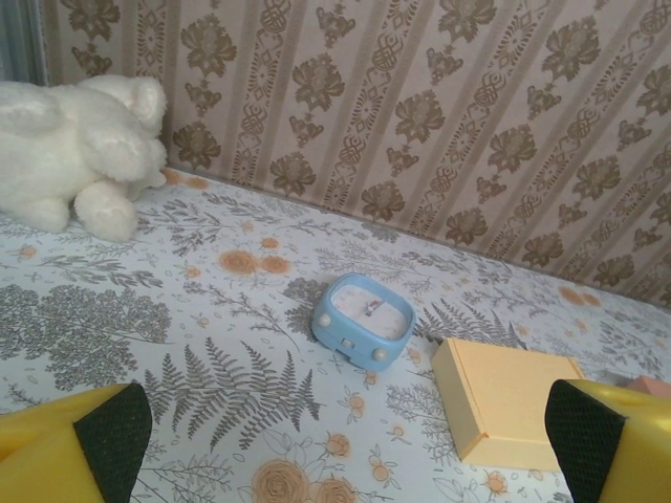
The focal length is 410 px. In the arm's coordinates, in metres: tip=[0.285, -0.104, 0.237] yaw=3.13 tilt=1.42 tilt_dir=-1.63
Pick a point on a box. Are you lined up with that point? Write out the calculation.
Box: pixel (493, 387)
Where the gripper would land if lowered vertically: below the image
Error right in the image ≈ 0.201 m
Error up in the image ≈ 0.172 m
Image right, in the arm's axes = (cos(yaw), sin(yaw)) = (cos(3.13), sin(3.13)) = (-1.000, 0.012)
Image up, in the arm's axes = (-sin(yaw), cos(yaw)) = (-0.012, -1.000)
Move = error right · image right + error up · image up = 0.201 · (-1.000, 0.012) + 0.172 · (-0.012, -1.000) = (-0.203, -0.170) m
Target = tip + move = (0.285, -0.104) + (-0.203, -0.170) = (0.082, -0.274) m
Distance to move = √((-0.203)² + (-0.170)²) = 0.265 m
Lined up (within 0.02 m)? 0.265 ≥ 0.02, so no
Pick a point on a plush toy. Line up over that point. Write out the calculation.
Plush toy: pixel (80, 144)
Where the gripper would land if lowered vertically: below the image
Error right in the image ≈ -0.210 m
Error up in the image ≈ 0.300 m
Image right, in the arm's axes = (cos(yaw), sin(yaw)) = (cos(3.13), sin(3.13)) = (-1.000, 0.012)
Image up, in the arm's axes = (-sin(yaw), cos(yaw)) = (-0.012, -1.000)
Move = error right · image right + error up · image up = -0.210 · (-1.000, 0.012) + 0.300 · (-0.012, -1.000) = (0.206, -0.303) m
Target = tip + move = (0.285, -0.104) + (0.206, -0.303) = (0.491, -0.407) m
Distance to move = √(0.206² + (-0.303)²) = 0.366 m
Lined up to begin with (within 0.02 m)? 0.366 ≥ 0.02, so no
